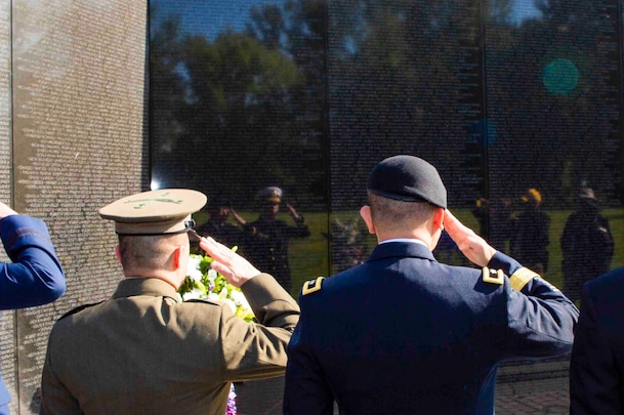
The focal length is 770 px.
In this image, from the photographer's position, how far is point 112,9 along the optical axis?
5253 mm

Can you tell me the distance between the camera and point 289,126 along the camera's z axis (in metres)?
5.80

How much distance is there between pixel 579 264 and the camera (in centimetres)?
659

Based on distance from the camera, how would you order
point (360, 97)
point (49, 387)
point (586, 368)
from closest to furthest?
point (586, 368)
point (49, 387)
point (360, 97)

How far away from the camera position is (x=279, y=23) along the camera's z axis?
19.1 ft

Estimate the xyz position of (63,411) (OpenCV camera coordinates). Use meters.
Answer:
(-0.83, 0.68, 2.66)

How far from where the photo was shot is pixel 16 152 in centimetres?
453

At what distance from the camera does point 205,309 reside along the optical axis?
2601 millimetres

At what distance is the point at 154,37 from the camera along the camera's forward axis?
560 cm

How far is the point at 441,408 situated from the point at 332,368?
37 centimetres

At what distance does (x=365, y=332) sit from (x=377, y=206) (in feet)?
1.46

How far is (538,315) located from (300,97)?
3.65 meters

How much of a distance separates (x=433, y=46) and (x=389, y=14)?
0.45 m

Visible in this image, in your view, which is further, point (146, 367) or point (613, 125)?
point (613, 125)

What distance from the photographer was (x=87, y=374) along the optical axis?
255 cm

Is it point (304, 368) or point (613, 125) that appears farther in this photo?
point (613, 125)

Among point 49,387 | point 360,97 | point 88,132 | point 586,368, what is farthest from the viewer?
point 360,97

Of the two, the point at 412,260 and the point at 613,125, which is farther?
the point at 613,125

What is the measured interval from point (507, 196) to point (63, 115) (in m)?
3.53

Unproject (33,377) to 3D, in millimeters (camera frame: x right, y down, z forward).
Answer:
(-1594, 979, 4600)

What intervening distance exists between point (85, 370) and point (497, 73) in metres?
4.76

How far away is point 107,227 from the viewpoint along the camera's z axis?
5.24 meters

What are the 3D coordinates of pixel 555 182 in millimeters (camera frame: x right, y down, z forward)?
(2109, -213, 6512)
